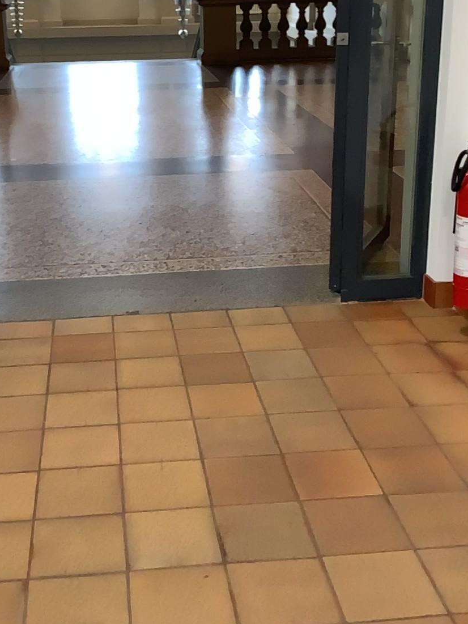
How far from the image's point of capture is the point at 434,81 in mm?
3792

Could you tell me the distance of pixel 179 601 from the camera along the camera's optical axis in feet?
7.54

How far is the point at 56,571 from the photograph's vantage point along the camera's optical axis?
2385 millimetres

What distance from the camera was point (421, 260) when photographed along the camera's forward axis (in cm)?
415

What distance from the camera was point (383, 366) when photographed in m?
3.51

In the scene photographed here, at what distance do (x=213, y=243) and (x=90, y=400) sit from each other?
183 cm

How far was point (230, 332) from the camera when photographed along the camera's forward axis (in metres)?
3.78

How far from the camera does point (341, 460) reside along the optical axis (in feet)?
9.49

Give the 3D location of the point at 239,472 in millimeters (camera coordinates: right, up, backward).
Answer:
(13, -487, -2830)

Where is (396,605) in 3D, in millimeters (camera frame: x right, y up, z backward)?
(389, -701, -2303)

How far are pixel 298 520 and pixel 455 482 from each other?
1.70 feet

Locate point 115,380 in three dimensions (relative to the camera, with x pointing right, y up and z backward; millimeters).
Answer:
(-438, -249, -3371)

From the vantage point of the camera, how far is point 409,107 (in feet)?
14.5

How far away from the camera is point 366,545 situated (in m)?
2.51
